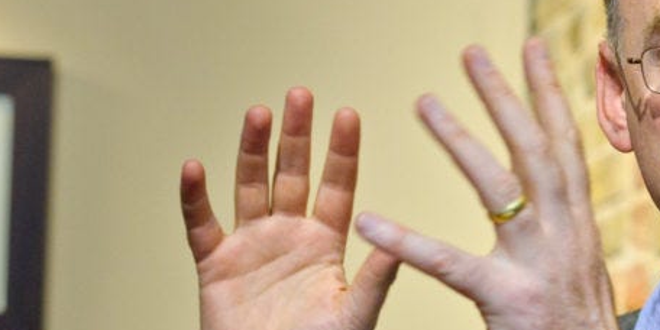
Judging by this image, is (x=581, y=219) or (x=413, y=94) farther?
(x=413, y=94)

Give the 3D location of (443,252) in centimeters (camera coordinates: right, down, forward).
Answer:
(8, 6, 142)

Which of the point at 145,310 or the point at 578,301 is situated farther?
the point at 145,310

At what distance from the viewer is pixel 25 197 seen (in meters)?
4.30

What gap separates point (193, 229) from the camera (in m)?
2.07

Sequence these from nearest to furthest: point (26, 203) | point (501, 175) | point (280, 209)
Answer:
point (501, 175) < point (280, 209) < point (26, 203)

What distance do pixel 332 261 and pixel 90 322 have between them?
232cm

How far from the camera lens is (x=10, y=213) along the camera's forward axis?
4.29m

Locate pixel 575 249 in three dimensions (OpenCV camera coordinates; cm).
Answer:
(18, 6, 143)

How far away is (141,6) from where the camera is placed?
4435mm

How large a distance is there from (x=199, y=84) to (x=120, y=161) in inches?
9.6

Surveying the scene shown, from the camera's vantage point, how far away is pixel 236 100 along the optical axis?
441cm

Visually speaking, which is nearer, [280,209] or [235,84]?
[280,209]

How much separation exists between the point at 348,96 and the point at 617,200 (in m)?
0.70

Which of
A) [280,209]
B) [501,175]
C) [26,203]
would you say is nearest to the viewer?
[501,175]

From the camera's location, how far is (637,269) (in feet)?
13.0

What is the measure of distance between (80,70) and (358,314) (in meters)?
2.57

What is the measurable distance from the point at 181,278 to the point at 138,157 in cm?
28

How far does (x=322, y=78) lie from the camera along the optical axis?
14.6 feet

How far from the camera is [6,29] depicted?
437 cm

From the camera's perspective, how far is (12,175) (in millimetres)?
4302

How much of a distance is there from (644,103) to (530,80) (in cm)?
70

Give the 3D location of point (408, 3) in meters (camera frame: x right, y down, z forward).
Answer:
(0.18, -0.37, 4.52)
